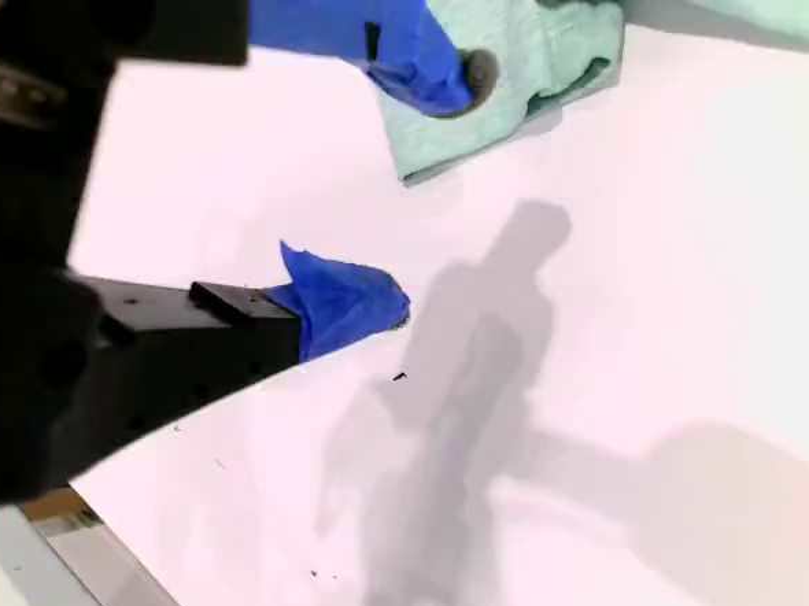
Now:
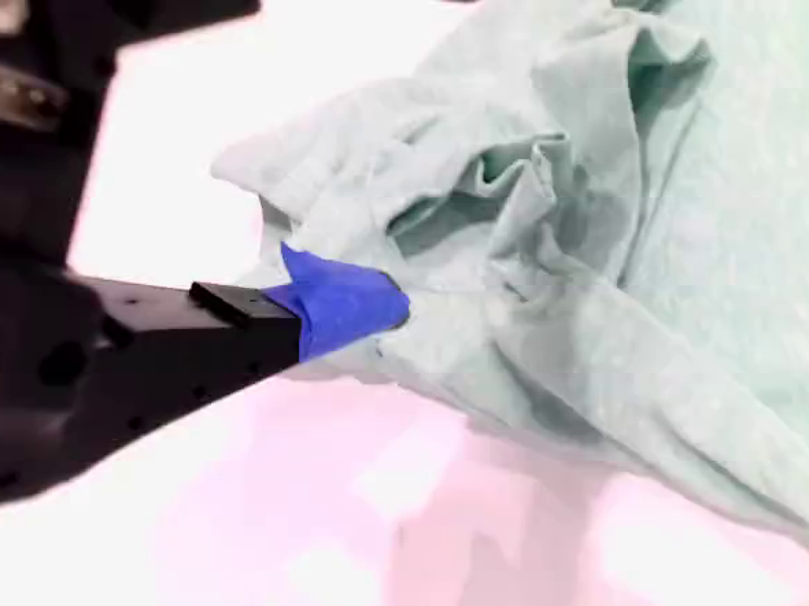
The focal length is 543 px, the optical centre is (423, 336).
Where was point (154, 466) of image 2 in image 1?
[218, 103]
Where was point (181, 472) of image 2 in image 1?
[249, 107]
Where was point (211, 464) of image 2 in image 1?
[284, 97]
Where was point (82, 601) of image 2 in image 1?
[136, 229]
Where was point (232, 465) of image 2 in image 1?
[308, 96]
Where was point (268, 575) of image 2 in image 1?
[336, 198]
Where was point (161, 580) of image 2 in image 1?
[219, 209]
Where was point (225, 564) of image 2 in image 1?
[290, 191]
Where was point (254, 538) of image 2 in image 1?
[325, 165]
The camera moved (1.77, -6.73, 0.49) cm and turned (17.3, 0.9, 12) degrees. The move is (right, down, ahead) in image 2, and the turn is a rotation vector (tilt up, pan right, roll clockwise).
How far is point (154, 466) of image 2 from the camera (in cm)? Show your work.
Match in image 1: (218, 103)
Lens distortion: small
With the camera's turn undone = (218, 103) rotated by (-17.3, -0.9, -12) degrees = (197, 322)
Disparity in y = 322 - 466 = -144 px
Pixels from centre = 322 - 336 = -14 px
Depth = (focal length * move down - pixels from centre * move ahead) / disparity = (543 * (-6.73) - (-14) * 0.49) / (-144) = (-3654.39 - (-6.86)) / (-144) = -3647.53 / (-144) = 25.3 cm
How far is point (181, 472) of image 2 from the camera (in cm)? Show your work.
Match in image 1: (249, 107)
Lens distortion: small
With the camera's turn undone = (249, 107) rotated by (-17.3, -0.9, -12) degrees = (227, 320)
Disparity in y = 320 - 472 = -152 px
Pixels from centre = 320 - 336 = -16 px
Depth = (focal length * move down - pixels from centre * move ahead) / disparity = (543 * (-6.73) - (-16) * 0.49) / (-152) = (-3654.39 - (-7.84)) / (-152) = -3646.55 / (-152) = 24.0 cm
